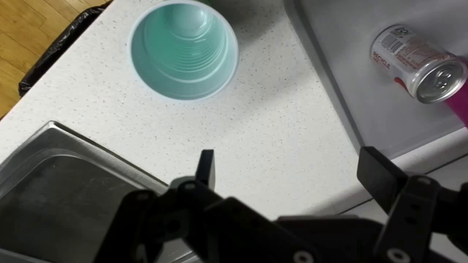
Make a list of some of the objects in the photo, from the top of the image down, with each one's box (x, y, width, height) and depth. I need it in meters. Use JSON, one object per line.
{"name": "teal plastic cup", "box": [128, 0, 111, 100], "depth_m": 0.310}
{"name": "gray plastic tray", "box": [284, 0, 184, 159], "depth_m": 0.353}
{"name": "black plastic bag", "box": [19, 1, 93, 96], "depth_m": 0.660}
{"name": "silver soda can", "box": [370, 25, 98, 78], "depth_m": 0.281}
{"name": "stainless steel sink", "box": [0, 122, 195, 141], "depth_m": 0.667}

